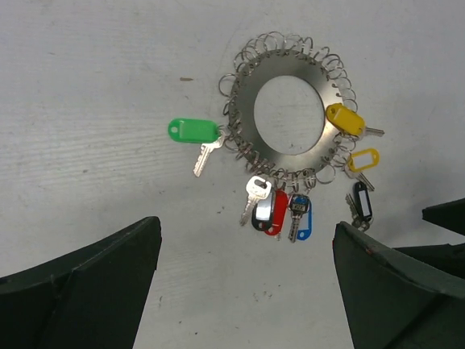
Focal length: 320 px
Q1. In image terms, is the red key at (x=282, y=198) left of the end effector? (Y/N)
A1. N

Q2. What's the spacing between the jaw tips and the yellow key at (x=342, y=118) in millimetres?
A2. About 249 millimeters

Q3. Approach-axis distance from fingertips to the red key at (x=282, y=198), please. Report lengths in millimetres.
A3. About 125 millimeters

